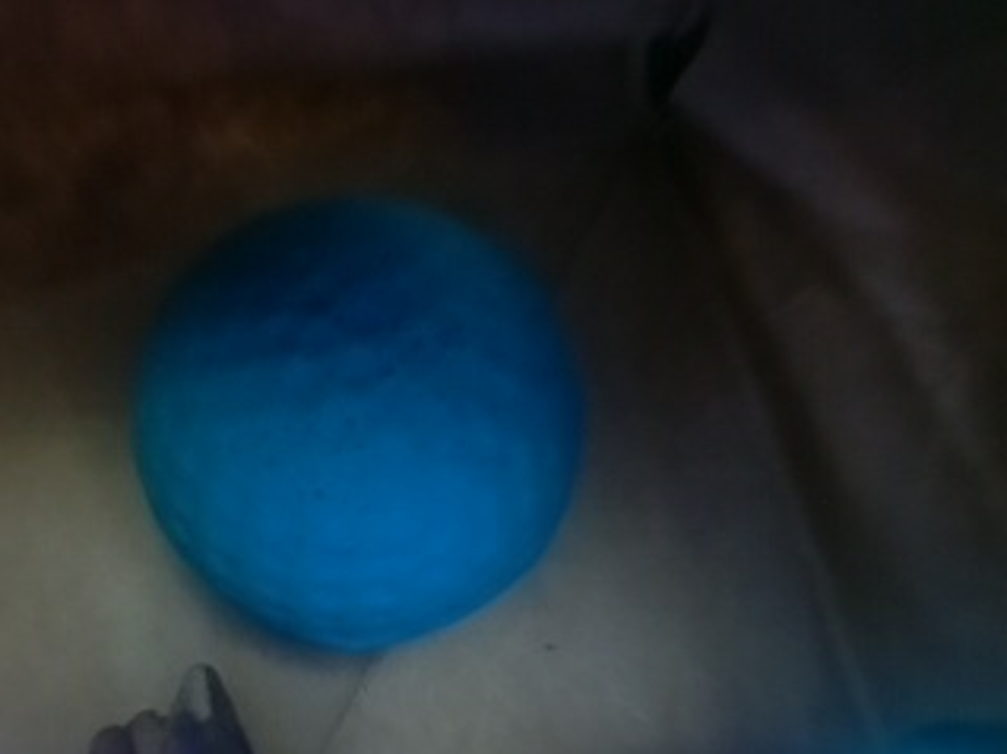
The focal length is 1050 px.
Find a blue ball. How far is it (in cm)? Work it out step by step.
Position in the image: (359, 388)
Edge pixels: (280, 214), (436, 629)
Apparent size = √((436 - 280)² + (629 - 214)²) = 443 px
Real size ≈ 4.3 cm
Depth = focal length · real size / apparent size = 1050 · 4.3 / 443 = 10.2 cm
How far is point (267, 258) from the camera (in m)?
0.100
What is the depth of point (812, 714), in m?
0.115
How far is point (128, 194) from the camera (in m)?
0.115
